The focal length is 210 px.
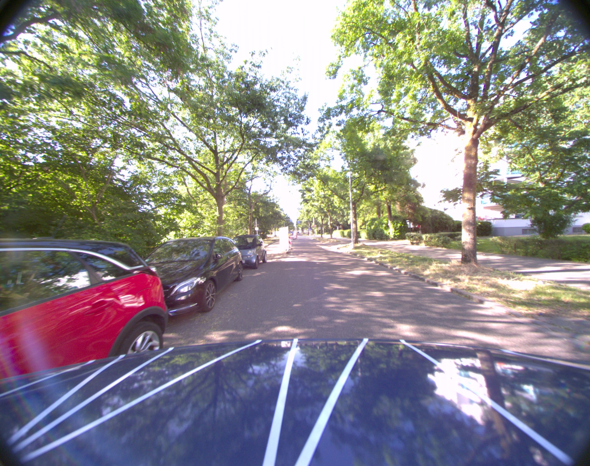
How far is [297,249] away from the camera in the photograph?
1931 cm

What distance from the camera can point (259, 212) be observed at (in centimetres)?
3440

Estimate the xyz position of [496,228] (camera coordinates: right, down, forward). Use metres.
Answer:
(21.81, -0.76, 22.61)

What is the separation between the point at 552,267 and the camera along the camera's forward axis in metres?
7.41

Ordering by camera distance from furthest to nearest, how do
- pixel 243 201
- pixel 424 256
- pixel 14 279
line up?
pixel 243 201 → pixel 424 256 → pixel 14 279

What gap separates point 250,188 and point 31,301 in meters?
29.2

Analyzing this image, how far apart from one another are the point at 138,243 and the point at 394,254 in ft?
42.6

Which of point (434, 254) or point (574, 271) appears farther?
point (434, 254)

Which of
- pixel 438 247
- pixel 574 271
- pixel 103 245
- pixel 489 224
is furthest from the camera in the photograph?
pixel 489 224

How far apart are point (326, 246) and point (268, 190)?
1102 cm

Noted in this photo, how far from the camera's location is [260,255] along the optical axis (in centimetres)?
997

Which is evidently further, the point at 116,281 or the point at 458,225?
the point at 458,225

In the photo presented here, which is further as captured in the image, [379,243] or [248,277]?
[379,243]

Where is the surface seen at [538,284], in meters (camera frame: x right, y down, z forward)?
(6.79, 1.36, 5.79)

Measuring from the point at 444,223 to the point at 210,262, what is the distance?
990 inches

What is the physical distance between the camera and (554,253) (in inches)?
331

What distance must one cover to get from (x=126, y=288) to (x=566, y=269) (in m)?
12.2

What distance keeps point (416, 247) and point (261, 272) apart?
530 inches

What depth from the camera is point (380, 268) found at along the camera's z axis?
30.9 ft

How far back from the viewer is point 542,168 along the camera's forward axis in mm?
9386

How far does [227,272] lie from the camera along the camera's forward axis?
18.3ft

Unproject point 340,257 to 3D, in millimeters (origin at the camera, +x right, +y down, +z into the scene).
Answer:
(2859, 1442, 13422)

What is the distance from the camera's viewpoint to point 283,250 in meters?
18.4
